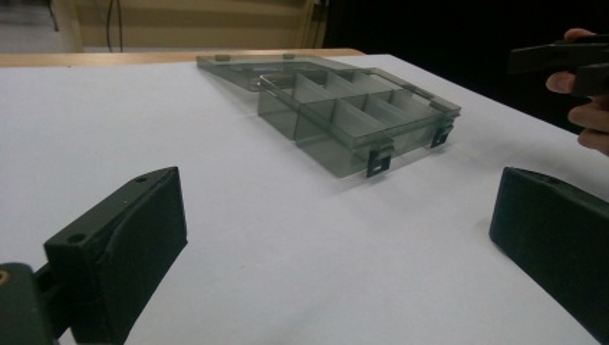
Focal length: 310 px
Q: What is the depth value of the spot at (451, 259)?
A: 21.1 cm
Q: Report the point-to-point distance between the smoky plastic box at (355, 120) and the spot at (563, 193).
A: 22.0 cm
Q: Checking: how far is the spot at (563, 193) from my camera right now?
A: 7.3 cm
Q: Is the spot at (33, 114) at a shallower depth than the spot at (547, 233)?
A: no
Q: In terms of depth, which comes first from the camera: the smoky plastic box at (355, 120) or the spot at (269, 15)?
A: the smoky plastic box at (355, 120)
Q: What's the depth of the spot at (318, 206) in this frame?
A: 22.8 cm
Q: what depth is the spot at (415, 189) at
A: 27.3 cm
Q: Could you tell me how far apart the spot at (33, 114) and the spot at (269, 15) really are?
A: 157.9 cm
